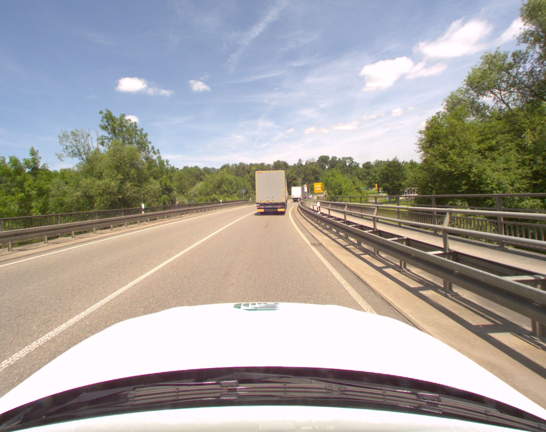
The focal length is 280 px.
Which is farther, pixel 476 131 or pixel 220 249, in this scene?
pixel 476 131

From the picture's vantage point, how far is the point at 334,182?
4954cm

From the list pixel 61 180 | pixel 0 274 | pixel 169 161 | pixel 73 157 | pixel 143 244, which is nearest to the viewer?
pixel 0 274

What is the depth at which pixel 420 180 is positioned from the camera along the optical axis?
18.3m

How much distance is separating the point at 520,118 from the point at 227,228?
2004 centimetres

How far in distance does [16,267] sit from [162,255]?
3270 mm

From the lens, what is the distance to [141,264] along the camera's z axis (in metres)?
6.56

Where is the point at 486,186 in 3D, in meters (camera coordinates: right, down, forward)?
(10.27, -1.44, 14.33)

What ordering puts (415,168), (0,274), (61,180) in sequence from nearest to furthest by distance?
(0,274)
(415,168)
(61,180)

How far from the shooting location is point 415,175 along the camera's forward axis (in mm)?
18395

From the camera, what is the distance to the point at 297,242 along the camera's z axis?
968 centimetres

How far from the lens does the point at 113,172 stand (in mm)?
23471

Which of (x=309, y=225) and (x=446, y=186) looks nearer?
(x=309, y=225)

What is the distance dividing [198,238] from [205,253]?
3.08 meters

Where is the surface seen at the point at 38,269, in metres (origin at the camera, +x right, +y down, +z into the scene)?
(-5.40, 1.21, 6.07)

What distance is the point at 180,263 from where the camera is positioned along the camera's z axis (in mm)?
6602

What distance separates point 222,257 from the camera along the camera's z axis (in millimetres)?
7235

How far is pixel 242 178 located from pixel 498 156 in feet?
166

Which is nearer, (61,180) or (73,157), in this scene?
(73,157)

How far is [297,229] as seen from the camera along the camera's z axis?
13466 millimetres

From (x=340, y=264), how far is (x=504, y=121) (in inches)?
656

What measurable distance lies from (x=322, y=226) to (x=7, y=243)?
39.9 feet

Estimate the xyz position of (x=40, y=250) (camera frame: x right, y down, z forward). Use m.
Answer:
(-7.01, 1.04, 7.95)
